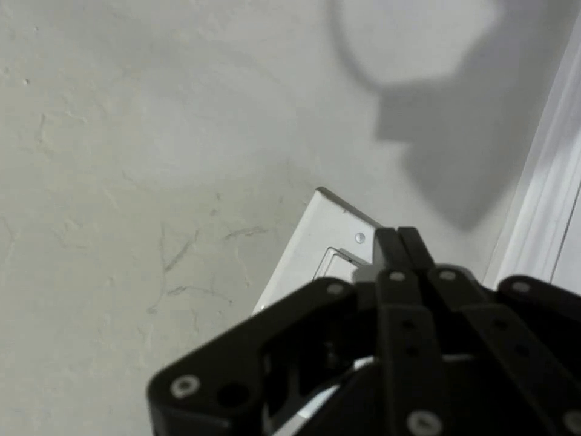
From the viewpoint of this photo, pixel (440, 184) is 32.4 centimetres away.
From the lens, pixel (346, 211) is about 28.9 centimetres away.
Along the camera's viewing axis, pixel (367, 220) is 29.7 centimetres out.
